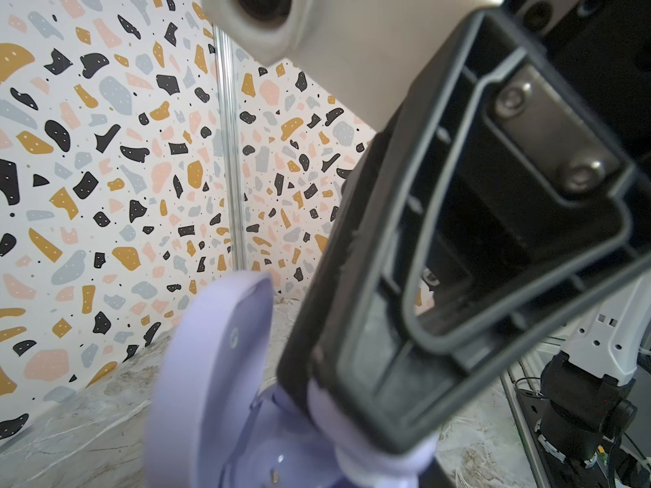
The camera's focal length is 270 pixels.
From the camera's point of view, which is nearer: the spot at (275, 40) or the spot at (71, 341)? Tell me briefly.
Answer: The nearer one is the spot at (275, 40).
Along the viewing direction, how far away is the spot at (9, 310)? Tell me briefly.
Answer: It's about 15.3 inches away.
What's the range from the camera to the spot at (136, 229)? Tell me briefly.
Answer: I'd estimate 22.2 inches.
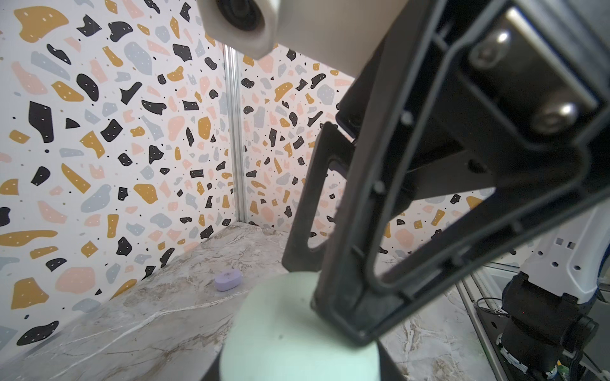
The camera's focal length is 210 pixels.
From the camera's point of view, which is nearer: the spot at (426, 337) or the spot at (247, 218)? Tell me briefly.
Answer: The nearer one is the spot at (426, 337).
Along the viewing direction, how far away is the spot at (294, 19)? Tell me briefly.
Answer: It's about 3.7 inches away.
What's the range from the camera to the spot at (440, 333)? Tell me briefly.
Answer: I'd estimate 16.0 inches.
